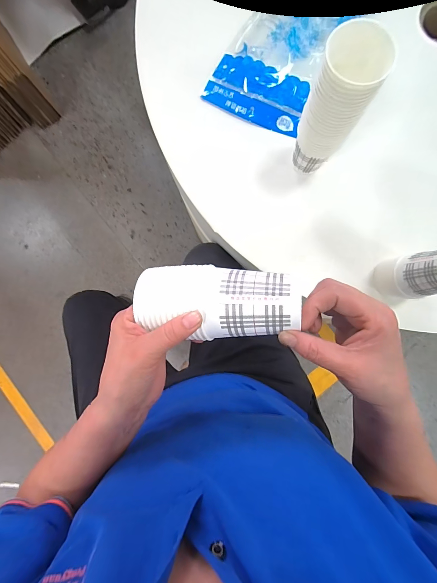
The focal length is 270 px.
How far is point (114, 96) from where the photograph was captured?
3.330 feet

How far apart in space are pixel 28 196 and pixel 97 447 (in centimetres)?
114.7

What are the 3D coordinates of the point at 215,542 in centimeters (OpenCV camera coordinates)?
(-0.2, 17.3, 18.8)

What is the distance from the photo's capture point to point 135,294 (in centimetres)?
25.2

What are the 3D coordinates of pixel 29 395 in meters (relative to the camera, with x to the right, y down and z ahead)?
(-0.747, 0.413, 1.078)

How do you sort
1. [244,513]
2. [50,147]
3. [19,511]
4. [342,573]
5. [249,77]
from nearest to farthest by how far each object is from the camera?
1. [342,573]
2. [244,513]
3. [19,511]
4. [249,77]
5. [50,147]

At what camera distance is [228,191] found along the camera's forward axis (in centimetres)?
51.5

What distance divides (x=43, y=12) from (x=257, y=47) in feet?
3.922

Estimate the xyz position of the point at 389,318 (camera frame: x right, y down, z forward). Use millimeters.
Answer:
(137, 22, 218)

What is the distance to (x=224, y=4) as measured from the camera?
489 mm

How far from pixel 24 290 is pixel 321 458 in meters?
1.219

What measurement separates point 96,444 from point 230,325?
0.171m

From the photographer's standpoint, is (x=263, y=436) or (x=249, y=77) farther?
(x=249, y=77)

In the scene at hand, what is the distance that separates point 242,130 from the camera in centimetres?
50.4

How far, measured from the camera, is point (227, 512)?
0.206m

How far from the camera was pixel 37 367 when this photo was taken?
107.5 cm

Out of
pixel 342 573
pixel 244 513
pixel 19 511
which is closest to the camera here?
pixel 342 573

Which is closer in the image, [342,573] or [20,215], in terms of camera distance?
[342,573]

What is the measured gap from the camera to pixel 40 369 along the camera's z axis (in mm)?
1073

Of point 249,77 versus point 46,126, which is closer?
point 249,77

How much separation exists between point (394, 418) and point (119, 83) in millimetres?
1257

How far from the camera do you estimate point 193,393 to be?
0.404 m

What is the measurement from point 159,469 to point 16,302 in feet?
3.731
